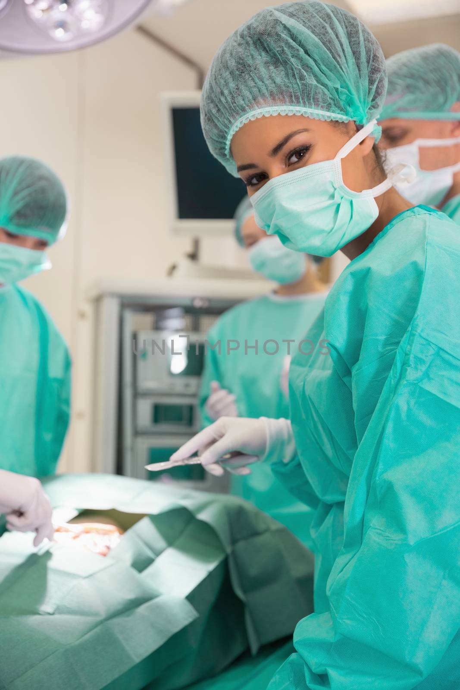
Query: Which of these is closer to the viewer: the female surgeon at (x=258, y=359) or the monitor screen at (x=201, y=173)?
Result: The female surgeon
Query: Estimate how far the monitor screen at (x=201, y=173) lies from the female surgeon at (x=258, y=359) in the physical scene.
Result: 64.5 centimeters
